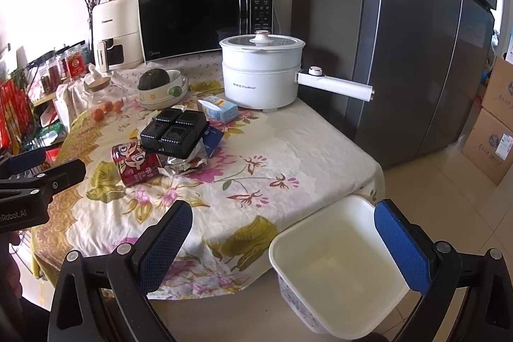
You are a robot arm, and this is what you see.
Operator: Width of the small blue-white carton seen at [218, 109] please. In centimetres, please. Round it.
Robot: 6
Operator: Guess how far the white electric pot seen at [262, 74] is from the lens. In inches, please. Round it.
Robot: 20
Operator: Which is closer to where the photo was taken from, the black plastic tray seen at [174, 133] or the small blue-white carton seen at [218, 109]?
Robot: black plastic tray
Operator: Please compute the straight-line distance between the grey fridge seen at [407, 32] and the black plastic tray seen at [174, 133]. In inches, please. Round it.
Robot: 24
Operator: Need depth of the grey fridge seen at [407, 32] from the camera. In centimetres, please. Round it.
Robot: 47
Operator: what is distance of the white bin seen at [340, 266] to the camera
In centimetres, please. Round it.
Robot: 50
